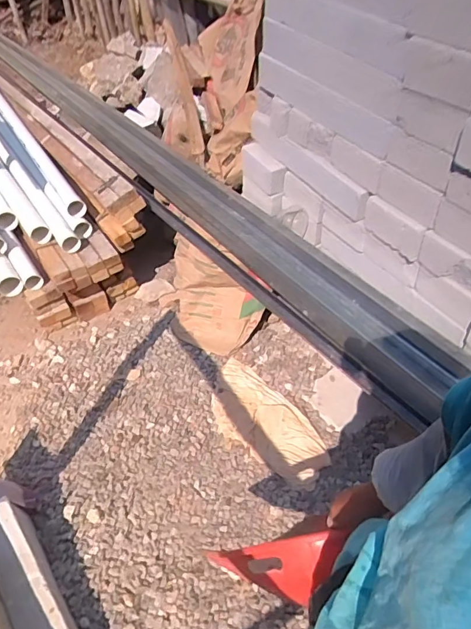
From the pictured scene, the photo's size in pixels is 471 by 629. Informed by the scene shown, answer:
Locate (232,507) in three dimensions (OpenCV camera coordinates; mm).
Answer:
(-7, 541, 1269)

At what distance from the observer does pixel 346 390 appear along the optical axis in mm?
1516

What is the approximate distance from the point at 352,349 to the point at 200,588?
2.353 feet

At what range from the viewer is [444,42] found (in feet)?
2.51

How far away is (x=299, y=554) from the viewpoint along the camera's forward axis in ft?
2.31

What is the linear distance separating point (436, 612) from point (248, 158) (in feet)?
4.66

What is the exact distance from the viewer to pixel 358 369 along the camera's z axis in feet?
3.81

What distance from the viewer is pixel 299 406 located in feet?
4.77

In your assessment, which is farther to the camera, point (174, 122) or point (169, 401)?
point (174, 122)

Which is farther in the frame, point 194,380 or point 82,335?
point 82,335

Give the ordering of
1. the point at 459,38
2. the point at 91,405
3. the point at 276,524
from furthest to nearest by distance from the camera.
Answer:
the point at 91,405, the point at 276,524, the point at 459,38

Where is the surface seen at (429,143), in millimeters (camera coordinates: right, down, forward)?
(394, -347, 919)

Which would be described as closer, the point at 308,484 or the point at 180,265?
the point at 308,484

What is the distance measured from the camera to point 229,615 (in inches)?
43.01

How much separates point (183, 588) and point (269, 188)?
1163 mm

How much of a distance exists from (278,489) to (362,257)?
0.70m

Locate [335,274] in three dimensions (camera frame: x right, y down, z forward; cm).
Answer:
(27.6, -11.1, 124.1)

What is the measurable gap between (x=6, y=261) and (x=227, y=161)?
0.91 meters

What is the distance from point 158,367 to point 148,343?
0.446 feet

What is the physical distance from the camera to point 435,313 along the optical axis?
1.13m

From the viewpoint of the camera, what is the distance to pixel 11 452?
1.47 meters

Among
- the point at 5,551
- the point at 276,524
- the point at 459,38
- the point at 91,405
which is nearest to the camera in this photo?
the point at 459,38

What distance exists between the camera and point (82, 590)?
1.13 metres
